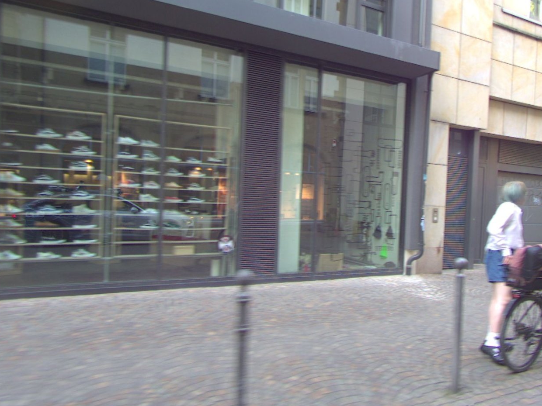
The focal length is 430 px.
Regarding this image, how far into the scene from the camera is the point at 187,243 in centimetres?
686

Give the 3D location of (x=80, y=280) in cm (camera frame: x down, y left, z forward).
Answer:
(104, 266, 620)

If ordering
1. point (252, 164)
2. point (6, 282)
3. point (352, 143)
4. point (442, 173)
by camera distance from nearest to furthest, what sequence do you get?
point (6, 282) < point (252, 164) < point (442, 173) < point (352, 143)

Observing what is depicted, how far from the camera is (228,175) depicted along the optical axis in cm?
698

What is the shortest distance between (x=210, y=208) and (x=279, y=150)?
5.39ft

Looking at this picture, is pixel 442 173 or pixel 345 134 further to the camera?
pixel 345 134

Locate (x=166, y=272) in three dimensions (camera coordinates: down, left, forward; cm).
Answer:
(103, 159, 671)

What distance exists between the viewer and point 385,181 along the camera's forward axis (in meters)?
8.96

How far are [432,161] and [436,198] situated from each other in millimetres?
750

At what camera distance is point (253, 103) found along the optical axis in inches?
281

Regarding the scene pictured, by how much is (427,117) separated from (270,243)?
4288mm

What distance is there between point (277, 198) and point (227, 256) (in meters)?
1.40

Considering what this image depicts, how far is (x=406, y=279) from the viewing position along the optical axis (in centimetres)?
789

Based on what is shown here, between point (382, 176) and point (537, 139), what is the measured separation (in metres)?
5.07

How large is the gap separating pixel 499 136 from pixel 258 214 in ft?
23.5

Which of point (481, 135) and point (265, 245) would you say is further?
point (481, 135)

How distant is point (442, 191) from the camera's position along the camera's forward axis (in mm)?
8950

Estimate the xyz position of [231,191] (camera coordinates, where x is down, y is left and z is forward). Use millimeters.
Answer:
(-180, 643, 7258)

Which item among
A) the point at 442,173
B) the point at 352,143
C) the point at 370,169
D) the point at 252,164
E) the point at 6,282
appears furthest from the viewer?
the point at 352,143

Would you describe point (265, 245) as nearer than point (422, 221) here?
Yes

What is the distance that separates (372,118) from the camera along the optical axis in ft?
31.3

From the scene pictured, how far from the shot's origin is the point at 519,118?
34.0 feet

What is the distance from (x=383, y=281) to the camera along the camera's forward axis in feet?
24.6
